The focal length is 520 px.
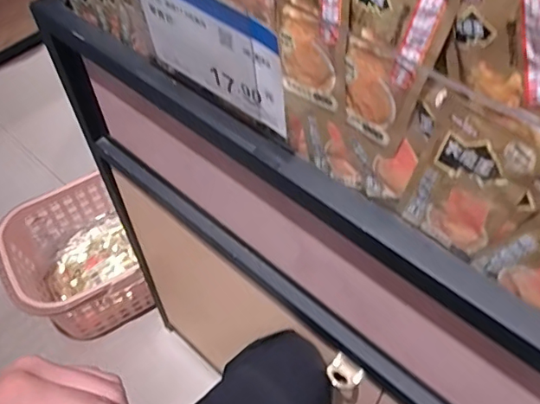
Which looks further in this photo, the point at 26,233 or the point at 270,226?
the point at 26,233

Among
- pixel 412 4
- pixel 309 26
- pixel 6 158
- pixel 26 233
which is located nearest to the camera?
pixel 412 4

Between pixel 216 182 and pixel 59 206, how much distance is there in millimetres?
779

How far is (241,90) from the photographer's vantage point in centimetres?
39.6

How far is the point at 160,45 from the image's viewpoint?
1.466ft

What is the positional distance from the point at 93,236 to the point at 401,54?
1123 mm

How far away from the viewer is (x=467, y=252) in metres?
0.355

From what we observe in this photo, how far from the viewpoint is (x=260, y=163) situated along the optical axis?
42.8cm

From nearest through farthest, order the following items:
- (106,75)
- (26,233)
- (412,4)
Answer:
(412,4), (106,75), (26,233)

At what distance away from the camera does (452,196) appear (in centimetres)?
33.2

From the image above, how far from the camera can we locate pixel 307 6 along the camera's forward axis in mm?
318

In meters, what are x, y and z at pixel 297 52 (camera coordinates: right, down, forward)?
(0.018, -0.100, 0.343)

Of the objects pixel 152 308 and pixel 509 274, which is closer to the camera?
pixel 509 274

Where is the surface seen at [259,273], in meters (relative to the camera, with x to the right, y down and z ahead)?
(-0.012, 0.081, 0.598)

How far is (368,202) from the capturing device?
394mm

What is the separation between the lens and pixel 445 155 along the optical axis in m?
0.311

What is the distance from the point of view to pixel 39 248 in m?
1.249

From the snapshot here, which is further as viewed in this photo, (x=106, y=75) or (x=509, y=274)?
(x=106, y=75)

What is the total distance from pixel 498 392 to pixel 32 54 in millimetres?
1989

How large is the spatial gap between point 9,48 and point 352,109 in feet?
6.309

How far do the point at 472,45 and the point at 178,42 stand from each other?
246 mm

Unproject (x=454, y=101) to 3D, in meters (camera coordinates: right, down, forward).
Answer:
(0.102, -0.056, 0.288)

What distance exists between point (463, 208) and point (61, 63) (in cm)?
49.6
